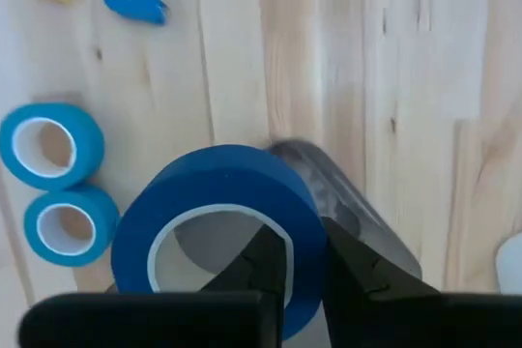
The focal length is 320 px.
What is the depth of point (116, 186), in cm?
25.4
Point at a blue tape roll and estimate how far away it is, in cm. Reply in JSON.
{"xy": [48, 177], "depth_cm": 22.4}
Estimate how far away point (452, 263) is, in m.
0.293
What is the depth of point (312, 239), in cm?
8.7
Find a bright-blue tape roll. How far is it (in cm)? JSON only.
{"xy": [230, 178], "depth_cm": 8.5}
